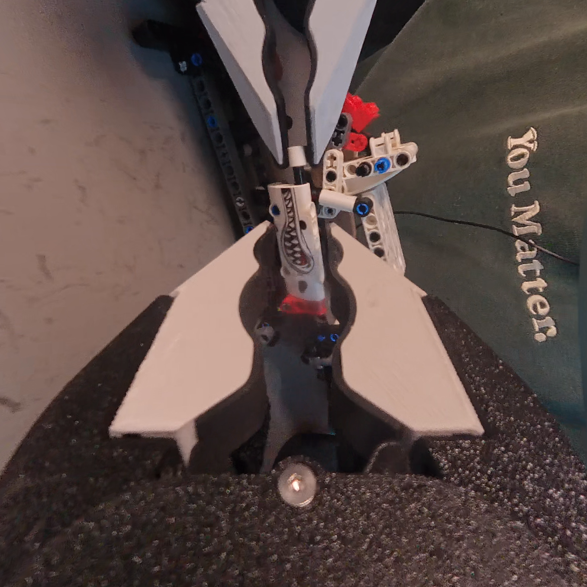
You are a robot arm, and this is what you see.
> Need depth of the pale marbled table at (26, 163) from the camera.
0.102 metres.
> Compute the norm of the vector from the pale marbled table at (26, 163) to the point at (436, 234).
0.231 metres.
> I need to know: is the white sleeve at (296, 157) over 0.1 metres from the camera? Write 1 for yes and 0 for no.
1
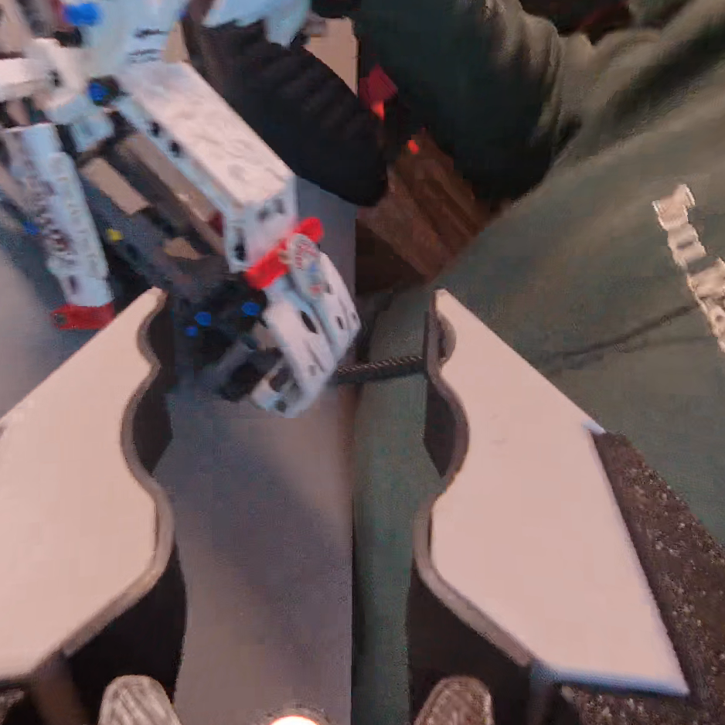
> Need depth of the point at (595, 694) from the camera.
0.063 metres.
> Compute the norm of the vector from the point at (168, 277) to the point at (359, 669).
0.192 metres.
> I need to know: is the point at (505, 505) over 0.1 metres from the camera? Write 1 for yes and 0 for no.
0
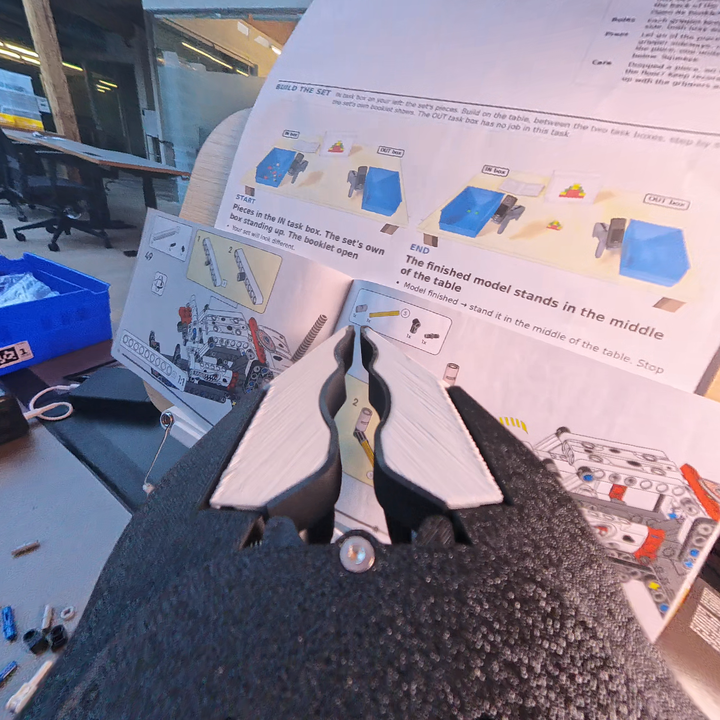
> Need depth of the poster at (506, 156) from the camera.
0.154 metres.
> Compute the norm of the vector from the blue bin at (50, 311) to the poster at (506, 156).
0.605 metres.
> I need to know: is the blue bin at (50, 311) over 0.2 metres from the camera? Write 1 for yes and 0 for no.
1
